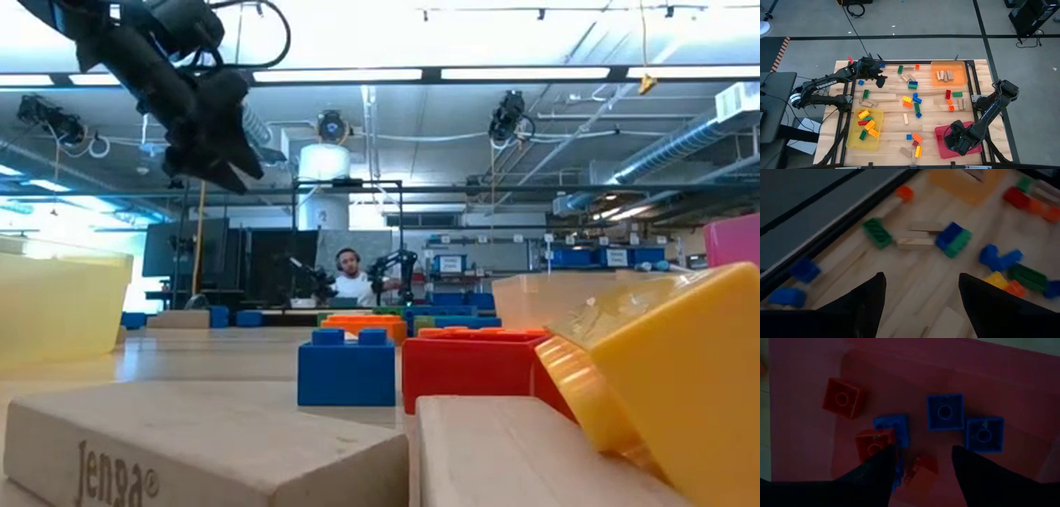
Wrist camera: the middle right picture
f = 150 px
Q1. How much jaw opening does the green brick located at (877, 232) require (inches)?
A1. The physical width of the green brick located at (877, 232) comes out to 1.4 in.

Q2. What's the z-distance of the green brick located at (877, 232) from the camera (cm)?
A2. From the viewpoint of this photo, the green brick located at (877, 232) is 30.5 cm away.

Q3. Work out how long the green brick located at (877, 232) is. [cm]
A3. The estimated length of the green brick located at (877, 232) is 6.7 cm.

